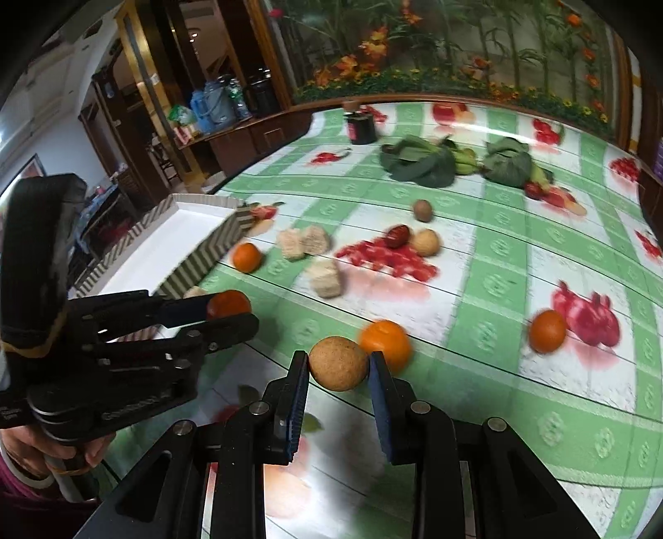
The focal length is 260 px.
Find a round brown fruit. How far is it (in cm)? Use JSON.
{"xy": [338, 371], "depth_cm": 10.3}
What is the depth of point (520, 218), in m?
0.217
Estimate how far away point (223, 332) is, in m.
0.135
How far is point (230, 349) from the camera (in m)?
0.192
